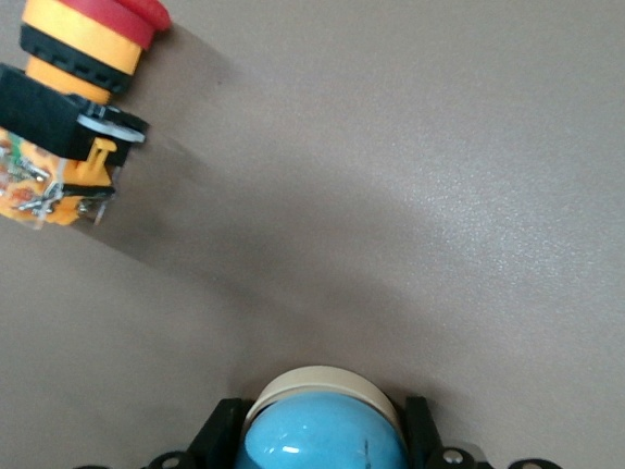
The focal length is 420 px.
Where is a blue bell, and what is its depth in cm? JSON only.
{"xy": [324, 455], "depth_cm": 12.0}
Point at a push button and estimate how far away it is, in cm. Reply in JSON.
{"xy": [78, 77], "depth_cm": 11.9}
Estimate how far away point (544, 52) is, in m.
0.137
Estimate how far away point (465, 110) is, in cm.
14.0
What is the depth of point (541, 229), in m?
0.143
